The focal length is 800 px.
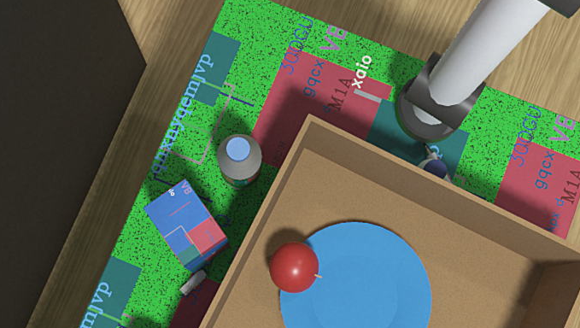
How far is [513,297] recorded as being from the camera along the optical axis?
114.4cm

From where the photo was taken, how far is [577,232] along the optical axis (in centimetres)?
191.5

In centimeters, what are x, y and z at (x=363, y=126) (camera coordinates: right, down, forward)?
(10.9, -5.5, 118.6)

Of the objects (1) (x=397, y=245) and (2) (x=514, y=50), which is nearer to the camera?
(1) (x=397, y=245)

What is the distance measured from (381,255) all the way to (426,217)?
88 millimetres

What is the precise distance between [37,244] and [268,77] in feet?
2.453

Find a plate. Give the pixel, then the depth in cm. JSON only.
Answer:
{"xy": [360, 299], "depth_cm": 113.2}

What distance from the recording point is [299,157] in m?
1.171

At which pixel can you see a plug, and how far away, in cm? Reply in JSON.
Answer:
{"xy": [193, 282], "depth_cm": 112.1}

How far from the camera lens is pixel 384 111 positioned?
1191 mm

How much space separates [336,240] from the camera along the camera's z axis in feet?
3.736

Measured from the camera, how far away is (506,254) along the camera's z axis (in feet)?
3.790

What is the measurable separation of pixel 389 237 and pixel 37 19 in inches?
24.78

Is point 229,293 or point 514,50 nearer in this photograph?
point 229,293

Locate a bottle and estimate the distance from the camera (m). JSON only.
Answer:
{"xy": [240, 161], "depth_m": 1.029}

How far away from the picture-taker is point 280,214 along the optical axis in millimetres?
1154

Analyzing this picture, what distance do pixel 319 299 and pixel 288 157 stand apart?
0.242 metres

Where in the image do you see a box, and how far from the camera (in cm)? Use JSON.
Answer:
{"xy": [187, 226], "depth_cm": 99.4}

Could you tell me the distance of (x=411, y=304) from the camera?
1.127 m

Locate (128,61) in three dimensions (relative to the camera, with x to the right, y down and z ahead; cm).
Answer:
(-36.3, -22.9, 179.1)
